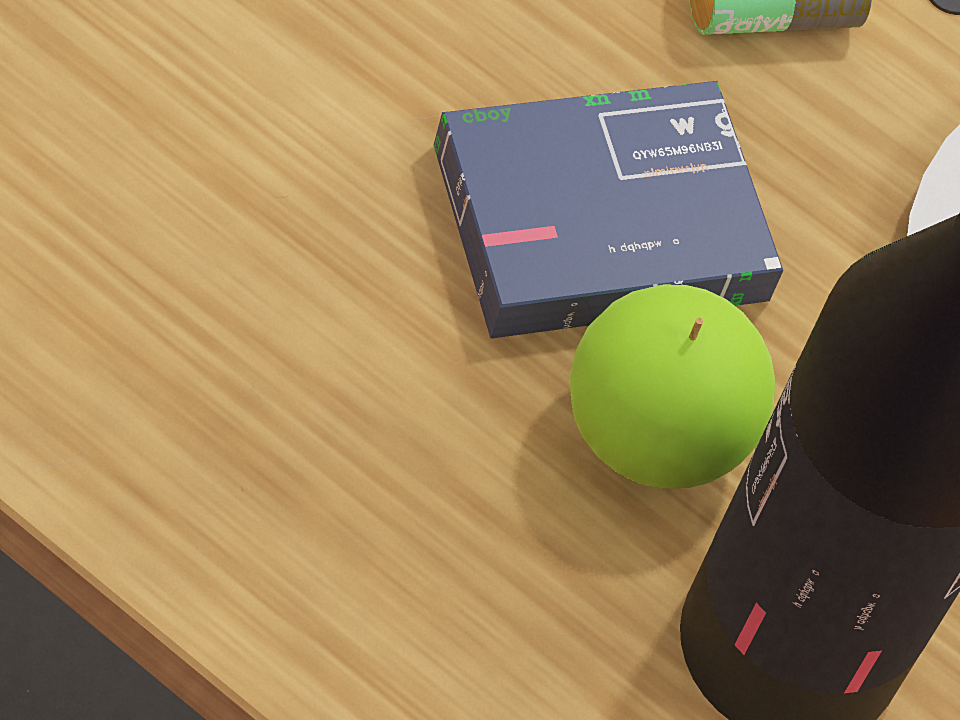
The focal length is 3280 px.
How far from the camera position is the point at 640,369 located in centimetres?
106.6

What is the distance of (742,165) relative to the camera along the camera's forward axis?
116.2 centimetres

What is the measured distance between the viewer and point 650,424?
106.6 centimetres

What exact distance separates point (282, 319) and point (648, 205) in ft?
0.442

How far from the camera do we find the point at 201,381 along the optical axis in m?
1.105

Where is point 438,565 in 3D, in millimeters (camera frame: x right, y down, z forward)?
(-14, 68, 1083)

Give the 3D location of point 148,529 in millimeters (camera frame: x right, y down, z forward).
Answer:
(-108, 55, 1072)

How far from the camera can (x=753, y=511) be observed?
39.26 inches

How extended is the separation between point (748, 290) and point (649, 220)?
43mm

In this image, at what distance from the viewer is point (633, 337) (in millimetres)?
1071

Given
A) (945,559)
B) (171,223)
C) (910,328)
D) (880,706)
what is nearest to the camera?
(910,328)

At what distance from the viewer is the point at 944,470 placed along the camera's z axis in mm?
916

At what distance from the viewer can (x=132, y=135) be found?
1152mm

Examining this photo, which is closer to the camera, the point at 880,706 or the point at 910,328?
the point at 910,328

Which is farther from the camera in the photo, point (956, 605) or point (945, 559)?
point (956, 605)

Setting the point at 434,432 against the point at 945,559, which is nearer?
the point at 945,559

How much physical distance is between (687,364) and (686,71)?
0.178 meters

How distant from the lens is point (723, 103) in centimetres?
117.5

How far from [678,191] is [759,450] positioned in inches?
7.06

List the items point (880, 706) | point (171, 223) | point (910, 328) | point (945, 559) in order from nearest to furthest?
point (910, 328) → point (945, 559) → point (880, 706) → point (171, 223)

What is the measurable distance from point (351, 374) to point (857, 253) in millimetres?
194

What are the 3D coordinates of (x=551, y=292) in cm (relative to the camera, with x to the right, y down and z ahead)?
(2.4, -2.3, 112.0)

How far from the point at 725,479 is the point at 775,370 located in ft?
0.163
